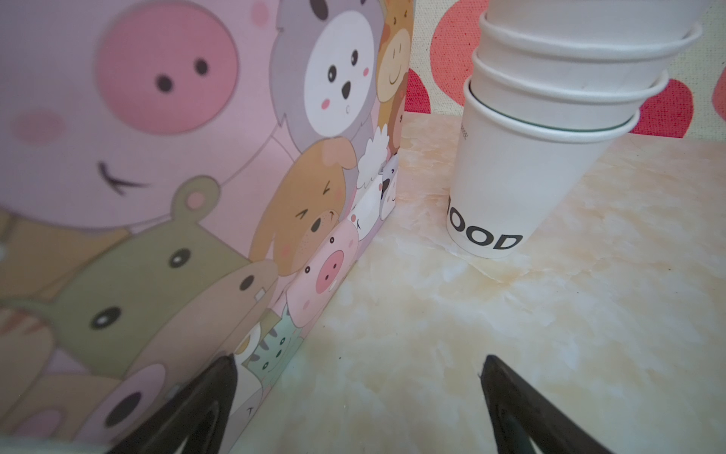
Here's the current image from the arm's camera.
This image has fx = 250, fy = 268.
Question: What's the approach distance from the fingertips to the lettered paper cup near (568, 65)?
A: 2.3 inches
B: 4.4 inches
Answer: A

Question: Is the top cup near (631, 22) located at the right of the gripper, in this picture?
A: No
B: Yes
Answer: B

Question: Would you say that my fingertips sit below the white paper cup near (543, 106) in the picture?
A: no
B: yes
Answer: B

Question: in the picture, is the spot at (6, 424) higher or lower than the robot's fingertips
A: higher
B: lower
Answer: B

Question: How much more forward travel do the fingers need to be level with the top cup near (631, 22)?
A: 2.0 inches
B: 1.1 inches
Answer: A

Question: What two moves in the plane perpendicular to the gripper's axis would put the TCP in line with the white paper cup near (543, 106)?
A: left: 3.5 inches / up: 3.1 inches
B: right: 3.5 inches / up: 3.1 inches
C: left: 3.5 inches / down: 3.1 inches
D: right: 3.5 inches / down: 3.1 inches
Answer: B

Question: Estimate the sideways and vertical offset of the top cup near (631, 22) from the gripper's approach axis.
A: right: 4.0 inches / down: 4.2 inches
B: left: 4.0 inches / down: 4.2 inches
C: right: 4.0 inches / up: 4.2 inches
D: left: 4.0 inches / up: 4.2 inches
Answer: C

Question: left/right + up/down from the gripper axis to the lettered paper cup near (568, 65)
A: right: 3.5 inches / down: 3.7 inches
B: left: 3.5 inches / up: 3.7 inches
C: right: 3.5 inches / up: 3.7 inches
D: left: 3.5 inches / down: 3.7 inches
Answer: C

